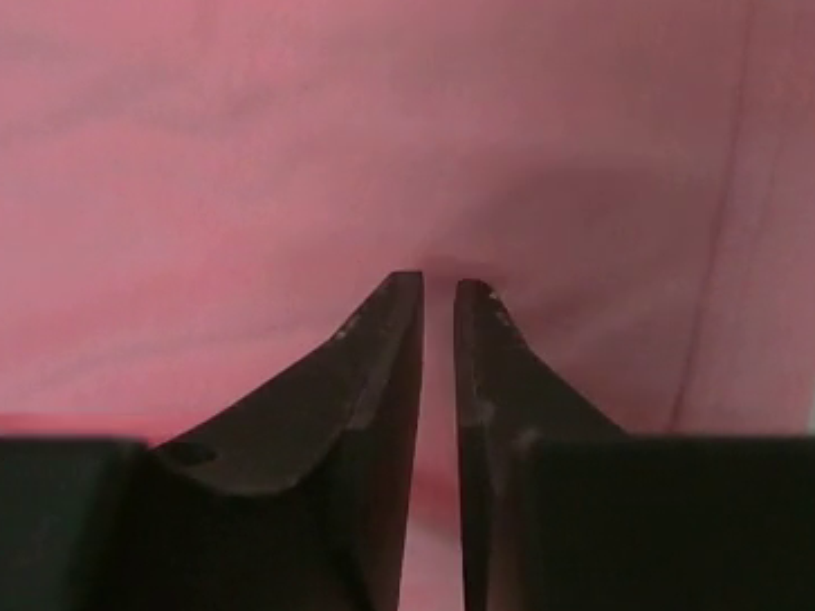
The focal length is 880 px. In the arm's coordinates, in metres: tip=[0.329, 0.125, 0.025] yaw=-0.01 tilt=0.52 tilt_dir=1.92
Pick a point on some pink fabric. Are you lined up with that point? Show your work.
Pink fabric: at (90, 158)
Spot straight below the gripper: (450, 271)
Gap right in the image ~ -0.069 m
Gap up in the image ~ 0.017 m
Image right, in the arm's axes = (cos(yaw), sin(yaw)) = (cos(-0.01), sin(-0.01)) = (1.000, -0.010)
Image up, in the arm's axes = (-sin(yaw), cos(yaw)) = (0.010, 1.000)
Move = gap right * image right + gap up * image up = -0.069 * (1.000, -0.010) + 0.017 * (0.010, 1.000) = (-0.069, 0.018) m
Goal = tip + move = (0.329, 0.125) + (-0.069, 0.018) = (0.260, 0.143) m
Distance to move = sqrt((-0.069)**2 + 0.018**2) = 0.071 m
Lined up (within 0.02 m)? 0.071 >= 0.02, so no
